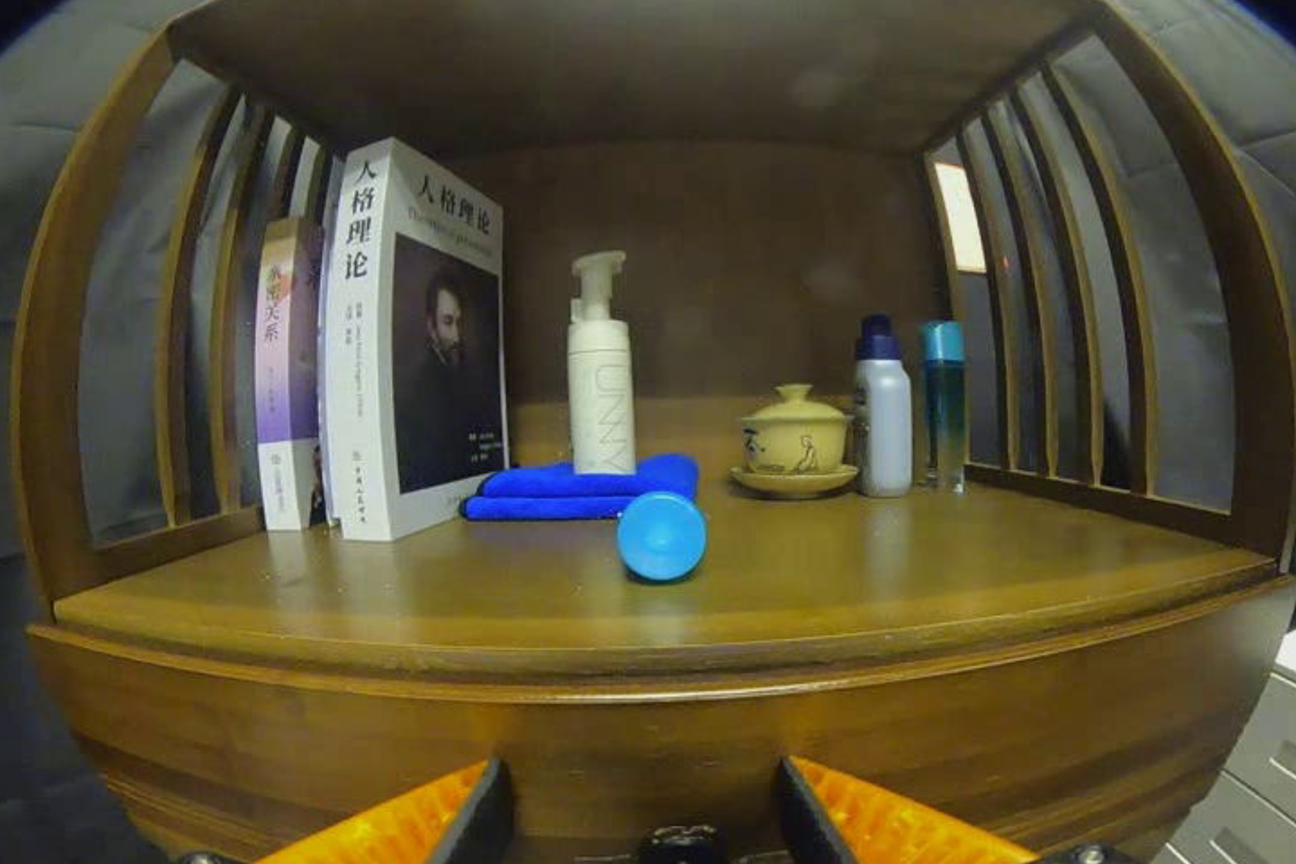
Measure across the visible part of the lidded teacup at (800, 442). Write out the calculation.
Real size ≈ 6.8 cm
Edge pixels: (742, 431), (845, 452)
Apparent size = √((845 - 742)² + (452 - 431)²) = 105 px
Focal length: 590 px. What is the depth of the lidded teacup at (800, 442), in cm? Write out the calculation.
Distance from the camera = focal length · real size / apparent size = 590 · 6.8 / 105 = 38.2 cm
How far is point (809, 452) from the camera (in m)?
0.36
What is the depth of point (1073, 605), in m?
0.14
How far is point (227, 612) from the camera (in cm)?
16.8
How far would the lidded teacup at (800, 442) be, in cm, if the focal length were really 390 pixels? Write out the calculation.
Distance from the camera = focal length · real size / apparent size = 390 · 6.8 / 105 = 25.3 cm
